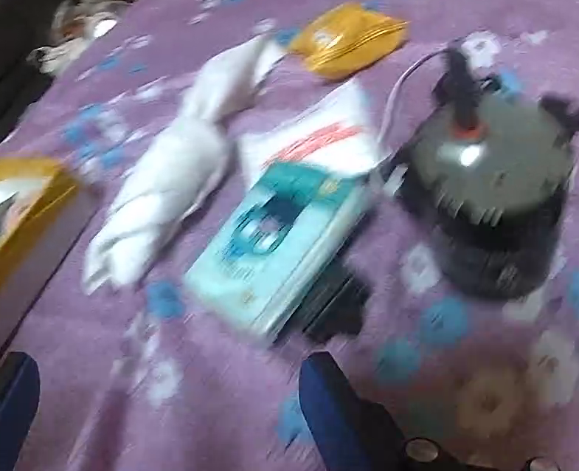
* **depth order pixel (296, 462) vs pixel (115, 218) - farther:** pixel (115, 218)
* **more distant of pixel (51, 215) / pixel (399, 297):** pixel (51, 215)
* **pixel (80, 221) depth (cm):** 27.8
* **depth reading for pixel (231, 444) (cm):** 15.9
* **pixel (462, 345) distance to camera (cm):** 15.7
